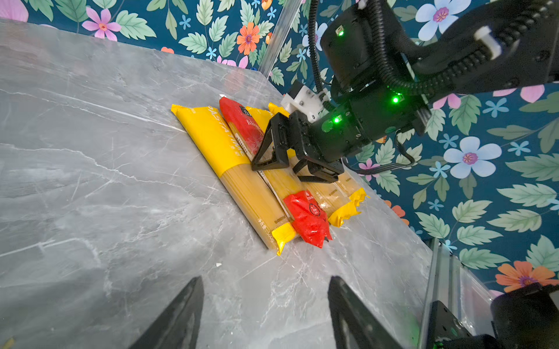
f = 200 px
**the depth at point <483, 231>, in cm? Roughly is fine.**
The camera is 44cm from point <483, 231>.

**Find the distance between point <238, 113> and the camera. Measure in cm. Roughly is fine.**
Roughly 35cm from the viewpoint.

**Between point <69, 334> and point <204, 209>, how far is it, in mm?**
Straight line: 144mm.

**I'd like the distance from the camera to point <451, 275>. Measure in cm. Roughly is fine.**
About 42cm from the camera.

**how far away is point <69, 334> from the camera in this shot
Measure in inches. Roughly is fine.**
6in or so.

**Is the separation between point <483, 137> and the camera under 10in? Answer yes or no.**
No.

